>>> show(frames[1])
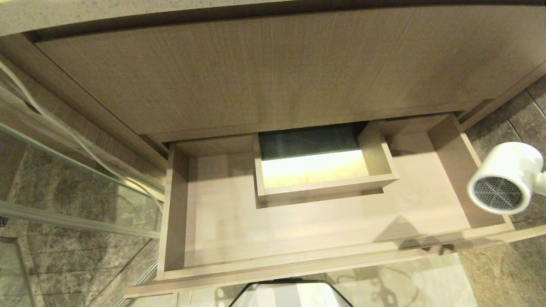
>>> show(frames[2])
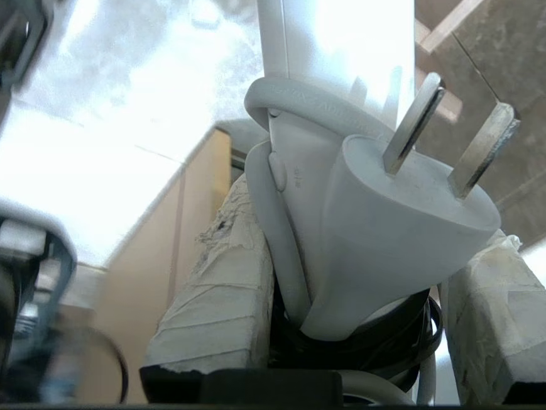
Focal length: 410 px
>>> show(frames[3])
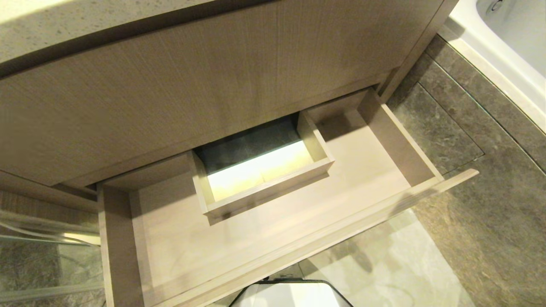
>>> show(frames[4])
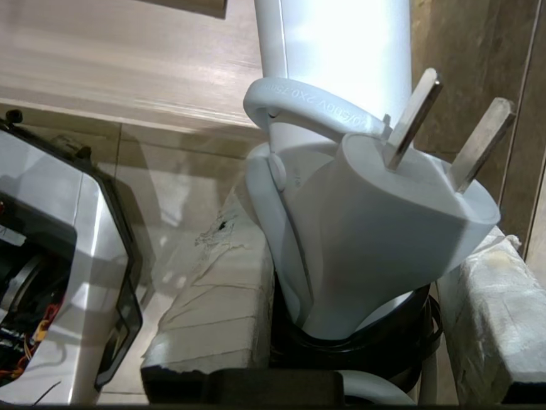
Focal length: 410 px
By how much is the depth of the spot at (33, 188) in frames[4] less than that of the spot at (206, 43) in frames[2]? 13.4 cm.
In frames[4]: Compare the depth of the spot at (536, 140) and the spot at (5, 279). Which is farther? The spot at (5, 279).
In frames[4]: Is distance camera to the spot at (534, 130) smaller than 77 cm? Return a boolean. True
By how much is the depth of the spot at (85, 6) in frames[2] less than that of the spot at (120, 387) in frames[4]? 20.4 cm.
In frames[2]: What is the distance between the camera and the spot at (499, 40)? Around 48.1 cm.
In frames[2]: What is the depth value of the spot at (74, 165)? Around 103.6 cm.
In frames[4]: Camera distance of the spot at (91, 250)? Around 70.2 cm.
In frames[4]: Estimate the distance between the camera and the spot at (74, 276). Around 70.4 cm.
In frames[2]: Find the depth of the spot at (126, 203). Around 117.5 cm.
